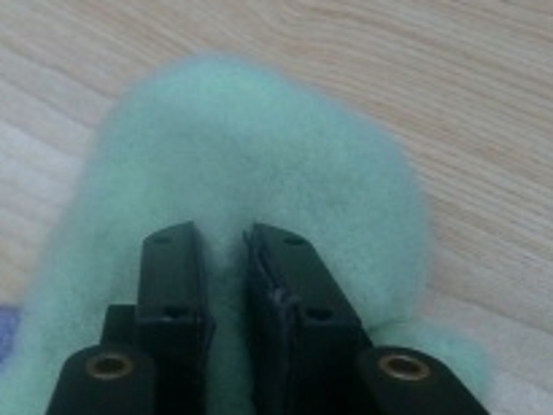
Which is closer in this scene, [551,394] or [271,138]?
[271,138]

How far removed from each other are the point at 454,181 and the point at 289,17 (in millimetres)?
60

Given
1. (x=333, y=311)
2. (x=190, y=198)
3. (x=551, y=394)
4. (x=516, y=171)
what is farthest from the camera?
(x=516, y=171)

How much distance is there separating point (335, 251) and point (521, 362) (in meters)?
0.056

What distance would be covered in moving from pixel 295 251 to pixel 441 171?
71mm

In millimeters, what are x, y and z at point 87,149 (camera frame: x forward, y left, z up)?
(133, 44, 14)

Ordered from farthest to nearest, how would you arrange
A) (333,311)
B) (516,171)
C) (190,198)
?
(516,171) > (190,198) > (333,311)

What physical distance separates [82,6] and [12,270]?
0.077 metres

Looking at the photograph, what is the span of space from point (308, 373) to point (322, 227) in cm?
2.9

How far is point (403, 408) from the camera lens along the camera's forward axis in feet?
0.204

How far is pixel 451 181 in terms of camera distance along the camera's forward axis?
143 millimetres

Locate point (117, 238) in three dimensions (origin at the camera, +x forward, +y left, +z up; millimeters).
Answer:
(90, 25, -5)

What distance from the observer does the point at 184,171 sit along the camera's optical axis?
93 mm

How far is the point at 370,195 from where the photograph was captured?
0.321 feet

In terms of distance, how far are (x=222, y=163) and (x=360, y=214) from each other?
23 millimetres

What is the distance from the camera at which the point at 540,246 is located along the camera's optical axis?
0.138m

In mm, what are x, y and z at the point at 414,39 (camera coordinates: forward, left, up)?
(162, -34, 43)

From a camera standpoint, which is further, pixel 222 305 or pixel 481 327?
pixel 481 327

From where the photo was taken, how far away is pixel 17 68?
14.2cm

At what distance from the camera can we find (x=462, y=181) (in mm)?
143

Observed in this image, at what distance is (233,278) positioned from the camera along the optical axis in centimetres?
8.8

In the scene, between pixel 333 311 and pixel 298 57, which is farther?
pixel 298 57

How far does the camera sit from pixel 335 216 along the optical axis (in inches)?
3.69
